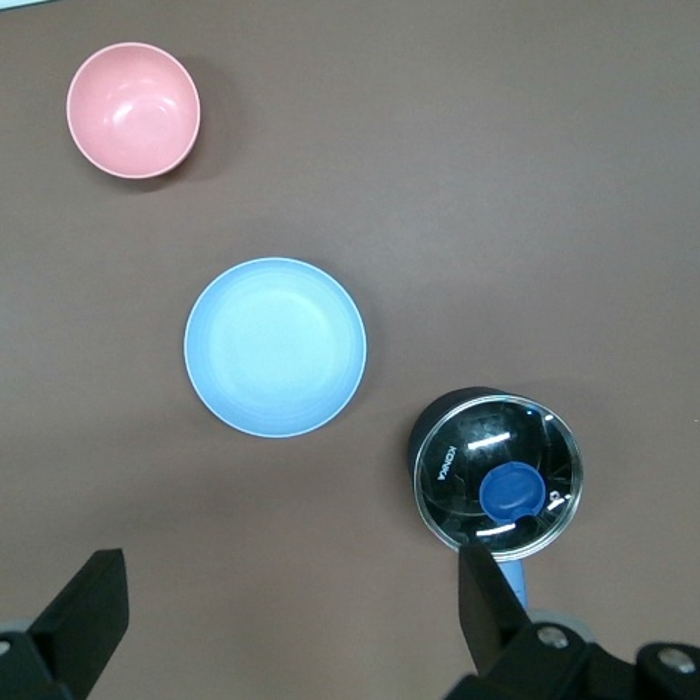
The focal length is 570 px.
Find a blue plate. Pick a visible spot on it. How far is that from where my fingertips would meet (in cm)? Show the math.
Where the fingertips would meet: at (293, 557), depth: about 16.4 cm
Blue plate: at (274, 344), depth: about 63.9 cm
Ahead = object depth - fingertip depth = 63.9 - 16.4 = 47.5 cm
Right of the fingertips: about -5.2 cm
Down from the fingertips: about -6.8 cm
Distance = sqrt(ahead^2 + right^2 + down^2) = sqrt(47.5^2 + (-5.2)^2 + (-6.8)^2) = 48.3 cm
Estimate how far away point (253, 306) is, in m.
0.634
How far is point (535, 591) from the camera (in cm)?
66.9
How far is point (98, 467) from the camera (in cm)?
65.7
